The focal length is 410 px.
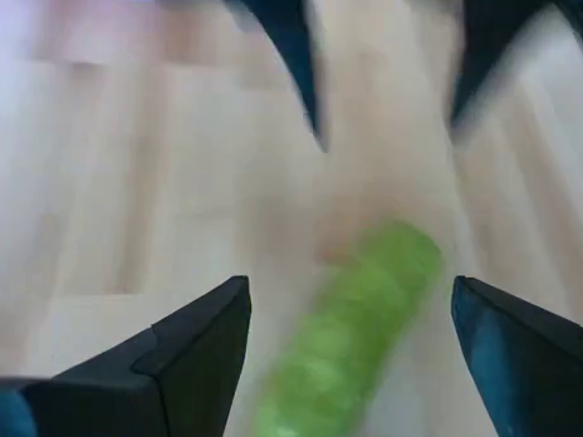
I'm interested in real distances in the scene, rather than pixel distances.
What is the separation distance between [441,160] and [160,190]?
0.168m

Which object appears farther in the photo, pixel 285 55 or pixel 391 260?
pixel 391 260

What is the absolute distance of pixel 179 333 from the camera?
0.073m

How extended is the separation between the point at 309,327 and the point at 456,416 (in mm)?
81

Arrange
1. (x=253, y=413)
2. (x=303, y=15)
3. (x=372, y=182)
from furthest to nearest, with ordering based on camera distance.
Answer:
(x=372, y=182) > (x=253, y=413) > (x=303, y=15)

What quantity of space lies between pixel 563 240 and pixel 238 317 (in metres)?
0.217

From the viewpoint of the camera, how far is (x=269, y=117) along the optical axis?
0.256 meters

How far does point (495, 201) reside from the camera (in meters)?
0.236

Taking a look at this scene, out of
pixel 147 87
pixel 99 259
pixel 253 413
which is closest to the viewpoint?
pixel 253 413

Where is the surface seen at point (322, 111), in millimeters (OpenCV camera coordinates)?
(20, -69, 261)

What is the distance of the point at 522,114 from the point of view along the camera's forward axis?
0.271 m

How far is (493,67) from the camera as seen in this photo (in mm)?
175

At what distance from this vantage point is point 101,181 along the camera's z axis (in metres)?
0.228

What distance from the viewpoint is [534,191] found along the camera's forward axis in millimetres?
241

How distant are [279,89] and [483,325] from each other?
216 millimetres

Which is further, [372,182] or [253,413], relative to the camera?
[372,182]

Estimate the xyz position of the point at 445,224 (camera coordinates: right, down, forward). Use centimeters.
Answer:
(8.8, 0.3, 22.7)

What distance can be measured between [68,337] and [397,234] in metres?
0.161

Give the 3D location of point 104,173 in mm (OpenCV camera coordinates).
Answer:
(-102, -25, 230)

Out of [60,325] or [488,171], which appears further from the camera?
[488,171]

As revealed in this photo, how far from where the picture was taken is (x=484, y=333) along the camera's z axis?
8.6 cm

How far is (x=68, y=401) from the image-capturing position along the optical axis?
0.042 meters

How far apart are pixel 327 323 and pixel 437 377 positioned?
0.064 m
